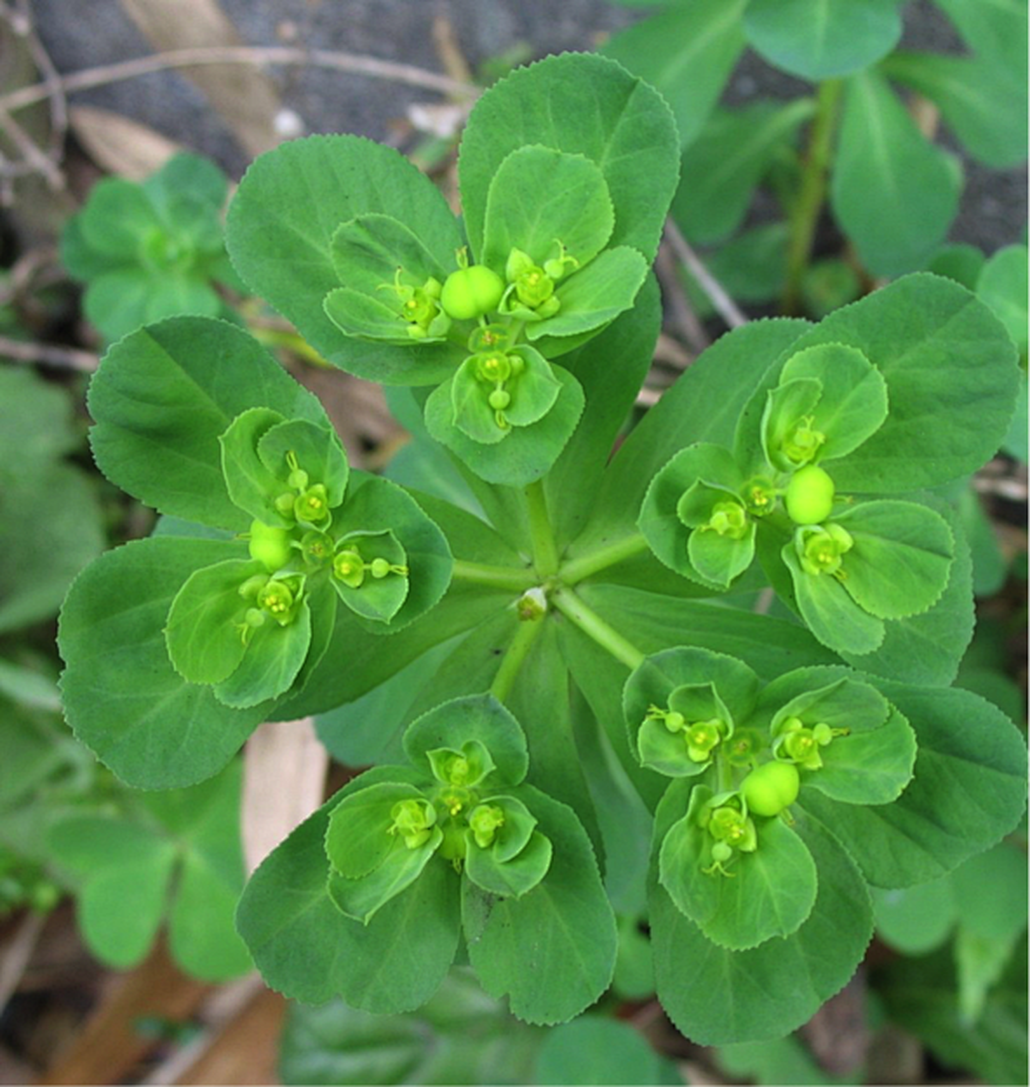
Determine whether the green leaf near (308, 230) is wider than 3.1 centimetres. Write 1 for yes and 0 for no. 0
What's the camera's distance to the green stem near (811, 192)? Its depth is about 15.6 centimetres.
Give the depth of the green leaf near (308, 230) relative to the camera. Close to 10.0 centimetres.
